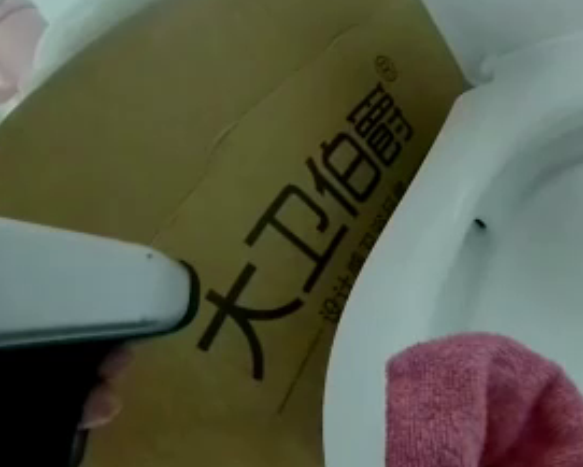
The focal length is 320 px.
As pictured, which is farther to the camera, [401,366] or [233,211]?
[233,211]

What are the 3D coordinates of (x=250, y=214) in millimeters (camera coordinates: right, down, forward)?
(-34, -16, 298)

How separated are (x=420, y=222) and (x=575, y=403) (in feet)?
0.516

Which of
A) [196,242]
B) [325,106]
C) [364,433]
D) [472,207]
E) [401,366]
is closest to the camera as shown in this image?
[401,366]

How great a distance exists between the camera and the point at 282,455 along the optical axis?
0.266m

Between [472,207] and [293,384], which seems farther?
[293,384]

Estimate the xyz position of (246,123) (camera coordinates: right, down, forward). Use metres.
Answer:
(-0.042, -0.095, 0.307)

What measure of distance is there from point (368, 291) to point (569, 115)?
19.7cm

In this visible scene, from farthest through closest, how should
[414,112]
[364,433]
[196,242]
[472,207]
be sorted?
[414,112] → [196,242] → [472,207] → [364,433]

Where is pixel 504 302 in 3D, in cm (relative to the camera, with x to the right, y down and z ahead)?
(17.2, 5.1, 22.5)

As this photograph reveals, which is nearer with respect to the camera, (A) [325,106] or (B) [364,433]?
(B) [364,433]

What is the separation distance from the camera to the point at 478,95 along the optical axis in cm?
26.6

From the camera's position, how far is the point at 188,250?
27.1 centimetres

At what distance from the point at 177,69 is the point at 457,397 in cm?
30.3

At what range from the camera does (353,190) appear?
350 mm

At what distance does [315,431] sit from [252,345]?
0.349 ft

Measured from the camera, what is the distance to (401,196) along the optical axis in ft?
1.254

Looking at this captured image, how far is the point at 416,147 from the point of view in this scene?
405 mm

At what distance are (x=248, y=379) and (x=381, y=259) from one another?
0.156m

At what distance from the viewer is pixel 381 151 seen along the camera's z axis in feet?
1.237

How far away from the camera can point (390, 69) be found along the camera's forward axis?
15.71 inches

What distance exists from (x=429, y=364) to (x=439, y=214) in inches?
5.66

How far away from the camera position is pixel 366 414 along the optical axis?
0.142m
